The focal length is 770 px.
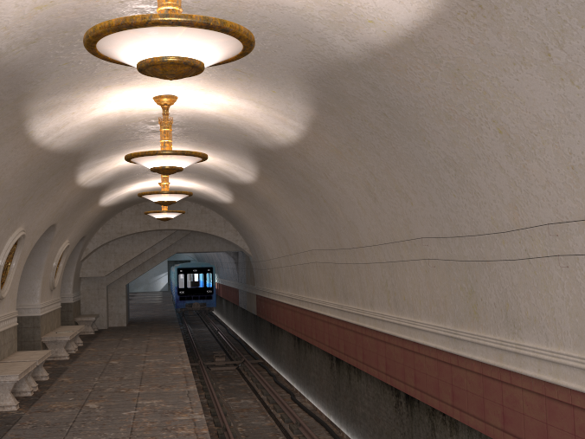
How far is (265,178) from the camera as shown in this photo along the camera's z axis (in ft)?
44.6

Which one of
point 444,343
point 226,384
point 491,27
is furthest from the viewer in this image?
point 226,384

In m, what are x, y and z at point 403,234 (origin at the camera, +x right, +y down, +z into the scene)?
(1.27, 0.17, 8.83)

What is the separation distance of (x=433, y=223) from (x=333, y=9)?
2934 millimetres

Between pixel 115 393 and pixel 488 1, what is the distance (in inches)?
366

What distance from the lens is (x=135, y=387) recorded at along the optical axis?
12434mm

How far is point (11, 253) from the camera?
1236 centimetres

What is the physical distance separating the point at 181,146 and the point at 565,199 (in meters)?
8.86

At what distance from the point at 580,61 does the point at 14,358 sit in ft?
35.4

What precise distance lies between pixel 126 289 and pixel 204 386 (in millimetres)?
8872

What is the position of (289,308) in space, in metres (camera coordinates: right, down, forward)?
(-0.07, 2.11, 18.19)

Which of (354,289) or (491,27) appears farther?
(354,289)

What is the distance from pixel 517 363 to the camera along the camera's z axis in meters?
6.52

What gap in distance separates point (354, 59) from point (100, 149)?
258 inches

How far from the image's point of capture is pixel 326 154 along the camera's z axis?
31.2ft

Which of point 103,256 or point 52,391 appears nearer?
point 52,391

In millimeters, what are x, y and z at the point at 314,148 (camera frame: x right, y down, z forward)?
(276, -893, 9658)

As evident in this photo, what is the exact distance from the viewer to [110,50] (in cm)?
441

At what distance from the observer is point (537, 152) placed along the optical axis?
17.3 feet

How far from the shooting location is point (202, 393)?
17.8 meters

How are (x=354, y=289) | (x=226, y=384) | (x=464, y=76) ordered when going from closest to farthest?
(x=464, y=76) → (x=354, y=289) → (x=226, y=384)

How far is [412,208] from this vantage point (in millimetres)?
8167

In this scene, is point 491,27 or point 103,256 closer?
point 491,27
